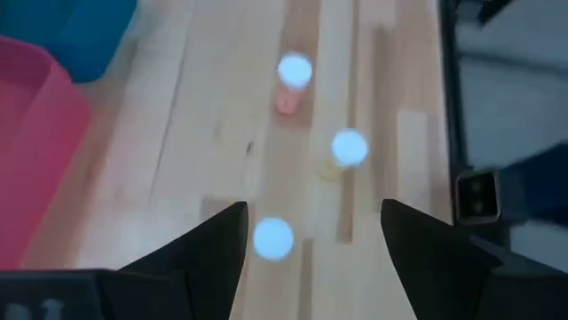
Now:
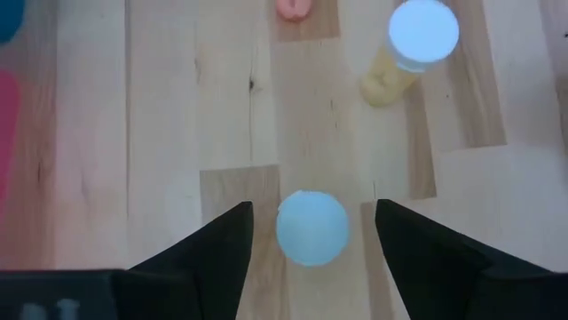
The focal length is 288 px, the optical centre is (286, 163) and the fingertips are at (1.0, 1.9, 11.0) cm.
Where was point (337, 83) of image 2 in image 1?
[303, 159]
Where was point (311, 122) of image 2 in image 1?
[283, 180]
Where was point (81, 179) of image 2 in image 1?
[117, 185]
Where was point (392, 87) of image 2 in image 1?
[332, 171]
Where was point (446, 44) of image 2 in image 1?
[359, 157]
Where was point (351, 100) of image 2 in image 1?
[309, 172]
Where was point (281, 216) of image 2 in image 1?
[255, 232]
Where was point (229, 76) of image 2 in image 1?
[236, 140]
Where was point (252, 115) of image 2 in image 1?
[246, 167]
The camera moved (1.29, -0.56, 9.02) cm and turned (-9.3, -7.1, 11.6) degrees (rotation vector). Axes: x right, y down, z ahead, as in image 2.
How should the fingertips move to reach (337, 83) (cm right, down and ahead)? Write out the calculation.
Match in image 1: (303, 159)
Lens distortion: small
Without the rotation = (303, 159) rotated by (9.3, 7.1, -11.6) degrees = (334, 104)
Shift in y = 104 - 83 = 21 px
Pixels from centre = 104 - 163 = -59 px
Depth = (focal length * move down - pixels from centre * move ahead) / shift = (288 * (-0.56) - (-59) * 9.02) / 21 = (-161.28 - (-532.18)) / 21 = 370.9 / 21 = 17.7 cm
Right of the camera = (x - centre x) * depth / focal length = (337 - 286) * 17.7 / 288 = 3.1 cm
Down from the camera = (y - centre y) * depth / focal length = (83 - 163) * 17.7 / 288 = -4.9 cm
From the fingertips = (right, down, depth) - fingertips = (3.1, -4.9, 17.7) - (1.0, 1.9, 11.0) = (2.1, -6.8, 6.7) cm
Is that point where the fingertips would close? no
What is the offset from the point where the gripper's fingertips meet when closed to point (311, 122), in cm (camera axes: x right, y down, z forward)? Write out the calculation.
Match in image 1: (283, 180)
Lens distortion: small
Without the rotation = (283, 180) rotated by (9.3, 7.1, -11.6) degrees = (317, 130)
Shift in y = 130 - 122 = 8 px, too small to triangulate
Depth ~ 16.8 cm
Right of the camera = (x - centre x) * depth / focal length = (311 - 286) * 16.8 / 288 = 1.5 cm
Down from the camera = (y - centre y) * depth / focal length = (122 - 163) * 16.8 / 288 = -2.4 cm
From the fingertips = (right, down, depth) - fingertips = (1.5, -2.4, 16.8) - (1.0, 1.9, 11.0) = (0.5, -4.3, 5.8) cm
Is that point where the fingertips would close? no
